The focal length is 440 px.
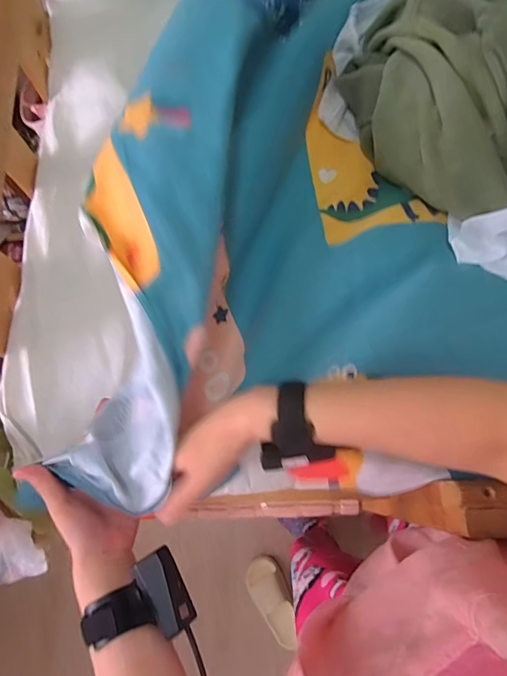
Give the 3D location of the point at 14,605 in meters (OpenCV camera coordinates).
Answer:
(-0.729, 0.818, 1.344)

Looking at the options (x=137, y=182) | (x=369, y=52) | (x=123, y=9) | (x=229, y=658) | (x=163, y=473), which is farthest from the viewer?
(x=229, y=658)

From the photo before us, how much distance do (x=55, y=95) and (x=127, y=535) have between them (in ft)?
2.010

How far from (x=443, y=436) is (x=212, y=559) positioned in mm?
1087

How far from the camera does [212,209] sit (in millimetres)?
447

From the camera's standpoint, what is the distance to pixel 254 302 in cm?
53.7

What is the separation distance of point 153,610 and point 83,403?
0.243 m

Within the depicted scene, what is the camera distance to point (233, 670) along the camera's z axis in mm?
1132

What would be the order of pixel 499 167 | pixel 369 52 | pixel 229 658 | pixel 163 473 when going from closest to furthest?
pixel 163 473
pixel 499 167
pixel 369 52
pixel 229 658

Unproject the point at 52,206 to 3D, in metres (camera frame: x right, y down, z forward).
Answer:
(-0.265, -0.173, 0.582)

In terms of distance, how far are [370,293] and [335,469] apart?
19.9 centimetres

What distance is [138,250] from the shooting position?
43.5 centimetres

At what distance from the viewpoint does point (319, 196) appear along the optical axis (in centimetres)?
59.1

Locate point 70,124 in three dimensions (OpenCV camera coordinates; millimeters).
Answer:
(-263, -306, 634)

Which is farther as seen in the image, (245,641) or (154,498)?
(245,641)

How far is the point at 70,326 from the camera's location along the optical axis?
54.2 cm

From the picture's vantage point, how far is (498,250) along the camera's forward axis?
52.0cm

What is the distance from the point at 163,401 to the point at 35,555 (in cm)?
27.5

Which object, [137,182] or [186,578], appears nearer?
[137,182]

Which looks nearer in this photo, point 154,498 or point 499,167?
point 154,498

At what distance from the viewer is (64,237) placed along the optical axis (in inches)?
22.52

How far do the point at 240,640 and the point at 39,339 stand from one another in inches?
41.04

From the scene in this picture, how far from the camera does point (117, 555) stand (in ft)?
1.365
